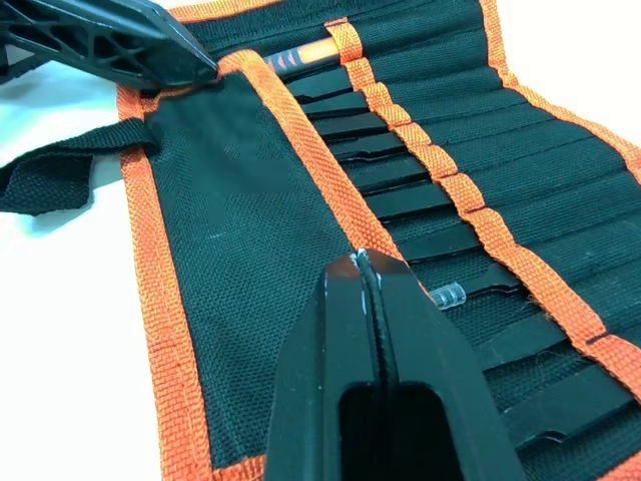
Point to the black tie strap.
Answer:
(60, 174)

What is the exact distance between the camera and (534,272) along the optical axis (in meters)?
0.108

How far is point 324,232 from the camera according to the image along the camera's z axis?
11.4 cm

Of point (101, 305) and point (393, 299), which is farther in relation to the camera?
point (101, 305)

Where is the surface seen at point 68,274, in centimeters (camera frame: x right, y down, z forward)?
(-7.1, 1.1, 10.9)

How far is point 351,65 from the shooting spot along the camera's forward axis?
16.1 centimetres

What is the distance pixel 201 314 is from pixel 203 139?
2.76 inches

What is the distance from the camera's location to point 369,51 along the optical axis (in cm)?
16.3

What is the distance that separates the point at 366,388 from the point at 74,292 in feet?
0.290

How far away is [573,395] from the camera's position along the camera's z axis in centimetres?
8.7

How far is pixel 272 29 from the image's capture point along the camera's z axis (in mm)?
169

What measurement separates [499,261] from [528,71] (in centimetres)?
12.1

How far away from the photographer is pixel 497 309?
0.102 metres

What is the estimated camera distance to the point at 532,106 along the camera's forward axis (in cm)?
16.1

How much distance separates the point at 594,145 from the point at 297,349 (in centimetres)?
13.8

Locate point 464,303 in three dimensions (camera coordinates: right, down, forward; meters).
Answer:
(0.038, 0.018, 0.103)

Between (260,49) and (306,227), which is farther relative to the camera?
(260,49)
